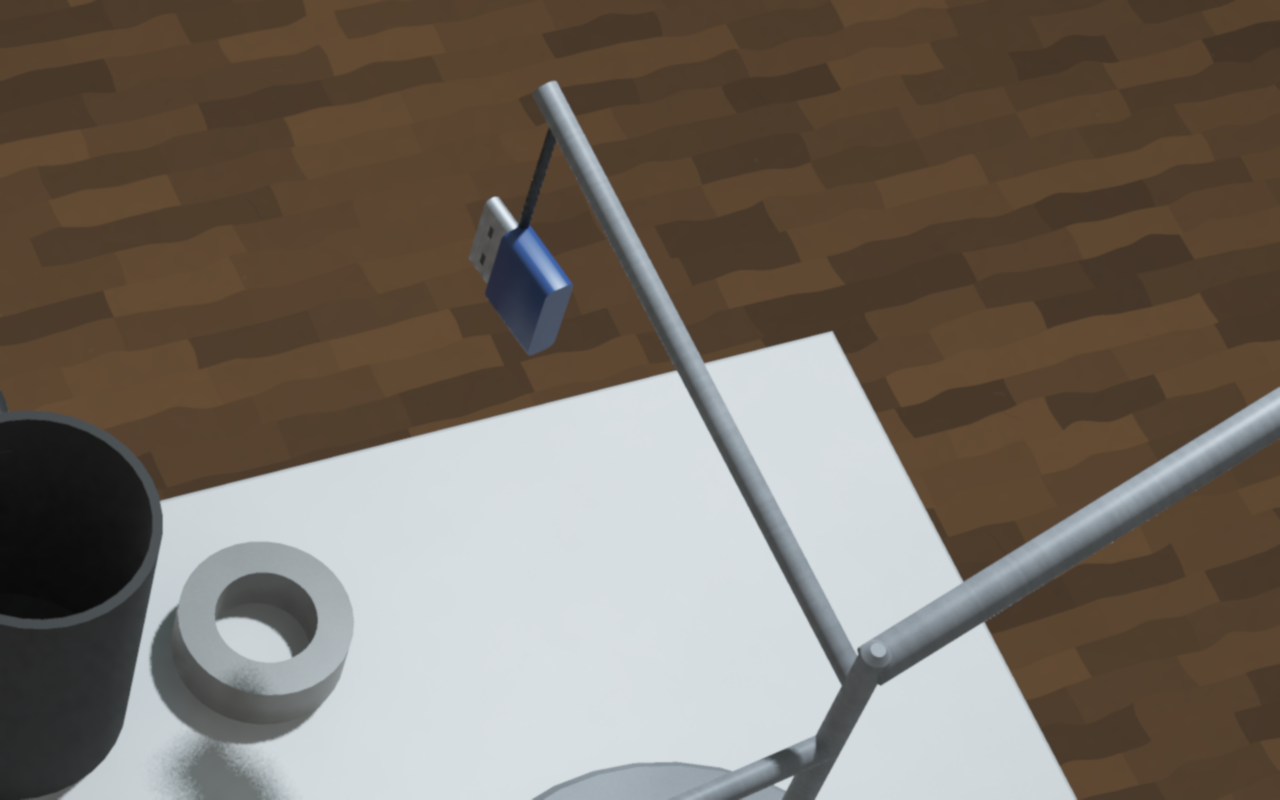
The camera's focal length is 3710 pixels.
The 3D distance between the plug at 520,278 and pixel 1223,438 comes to 197 mm.
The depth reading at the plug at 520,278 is 1018 mm.
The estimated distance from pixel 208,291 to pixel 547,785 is 1162 mm.
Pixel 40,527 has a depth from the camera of 1114 mm.
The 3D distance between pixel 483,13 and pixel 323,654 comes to 1345 mm.
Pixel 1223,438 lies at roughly 963 mm from the camera.
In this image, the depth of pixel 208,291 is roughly 2276 mm.
